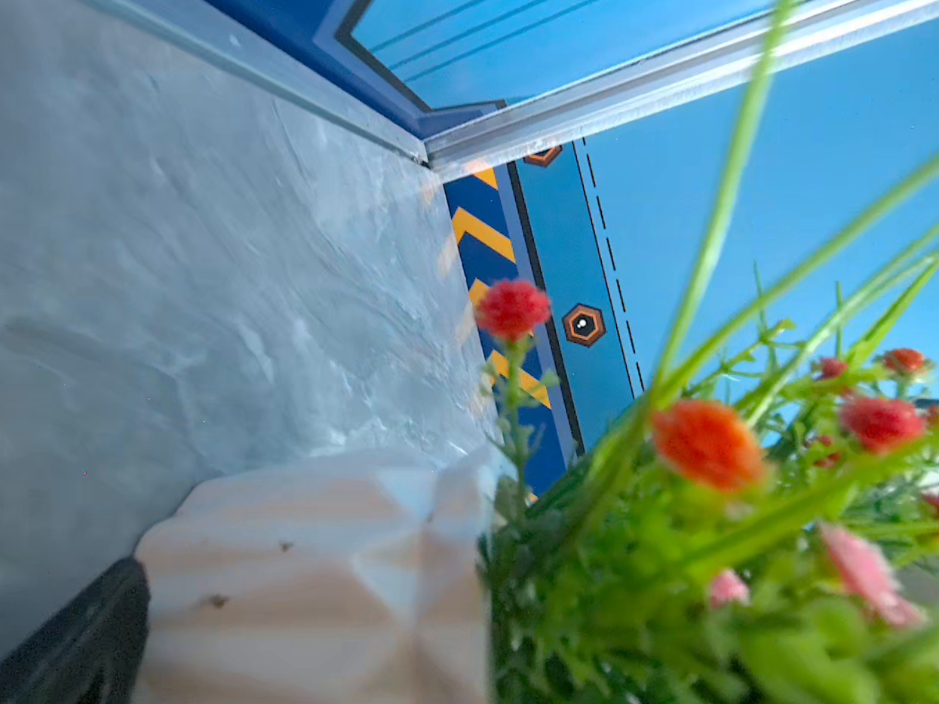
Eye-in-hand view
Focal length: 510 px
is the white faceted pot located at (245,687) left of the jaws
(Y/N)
Y.
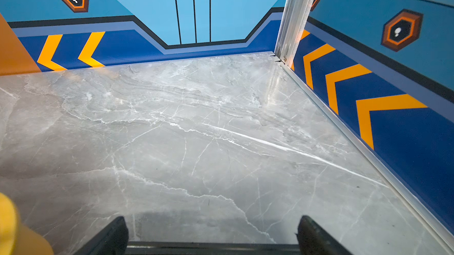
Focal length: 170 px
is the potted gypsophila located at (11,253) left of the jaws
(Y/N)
Y.
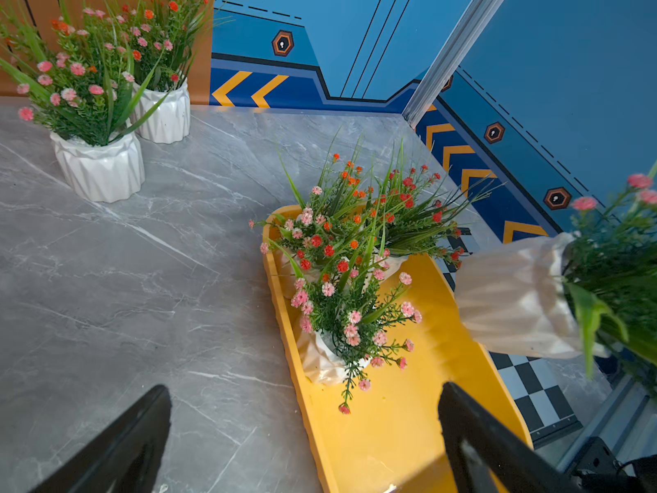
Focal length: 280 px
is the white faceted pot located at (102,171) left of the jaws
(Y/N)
Y.
